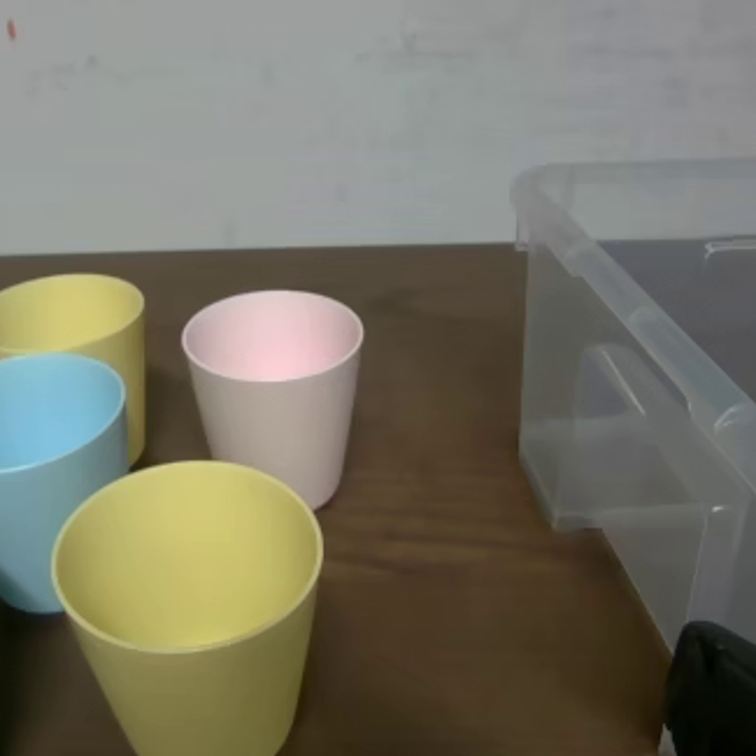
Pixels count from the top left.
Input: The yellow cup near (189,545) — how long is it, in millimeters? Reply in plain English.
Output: Lengthwise, the yellow cup near (189,545) comes in at around 97 mm.
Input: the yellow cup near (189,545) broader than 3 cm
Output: yes
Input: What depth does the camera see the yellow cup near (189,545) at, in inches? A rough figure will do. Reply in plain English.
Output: Seen from the camera, the yellow cup near (189,545) lies at a depth of 10 in.
